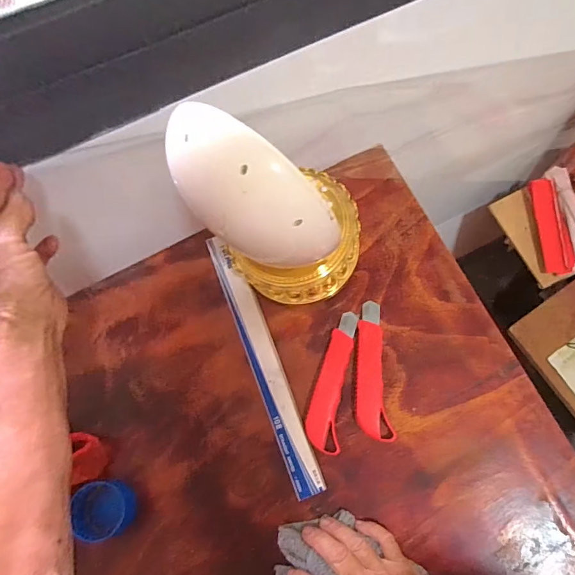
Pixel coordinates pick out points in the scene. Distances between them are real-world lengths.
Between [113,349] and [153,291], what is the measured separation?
0.264 feet

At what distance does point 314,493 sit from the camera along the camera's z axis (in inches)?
15.71

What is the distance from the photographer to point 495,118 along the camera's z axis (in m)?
0.804

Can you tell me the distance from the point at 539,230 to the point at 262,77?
23.67 inches

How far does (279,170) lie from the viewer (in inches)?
12.42

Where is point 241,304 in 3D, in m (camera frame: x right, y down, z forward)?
(-0.045, 0.024, 0.491)

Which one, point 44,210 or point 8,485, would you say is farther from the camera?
point 44,210

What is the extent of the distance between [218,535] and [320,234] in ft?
1.057

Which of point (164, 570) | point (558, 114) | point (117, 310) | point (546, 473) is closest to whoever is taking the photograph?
point (546, 473)

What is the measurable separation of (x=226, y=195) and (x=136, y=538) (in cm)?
35.7

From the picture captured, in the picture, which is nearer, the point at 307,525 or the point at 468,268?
the point at 307,525

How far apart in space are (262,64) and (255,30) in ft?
0.096

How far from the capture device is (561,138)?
860 millimetres

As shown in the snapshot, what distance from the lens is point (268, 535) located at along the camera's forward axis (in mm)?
411

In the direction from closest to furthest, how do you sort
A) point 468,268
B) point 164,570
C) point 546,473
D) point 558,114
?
point 546,473
point 164,570
point 558,114
point 468,268

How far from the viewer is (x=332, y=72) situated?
54.5cm

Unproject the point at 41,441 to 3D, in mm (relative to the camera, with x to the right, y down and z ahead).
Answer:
(-173, 116, 334)

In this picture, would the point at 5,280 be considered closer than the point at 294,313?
Yes

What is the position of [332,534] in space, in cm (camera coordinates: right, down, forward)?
(4.1, 23.7, 37.2)

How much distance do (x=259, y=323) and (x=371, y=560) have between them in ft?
0.879

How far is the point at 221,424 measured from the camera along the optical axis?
0.467 meters

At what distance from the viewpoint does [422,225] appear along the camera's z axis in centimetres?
49.3

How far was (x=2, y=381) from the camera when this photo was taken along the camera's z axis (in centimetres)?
34.7
